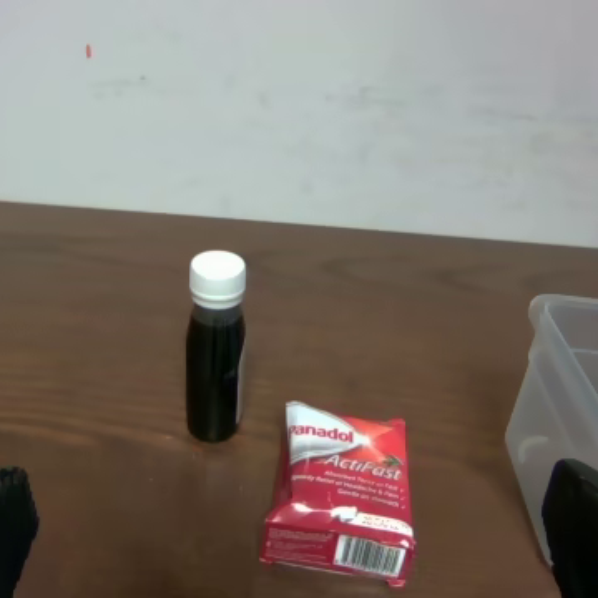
> How long is a straight line from the fingertips to the white cap?
A: 33.7 centimetres
B: 19.4 centimetres
B
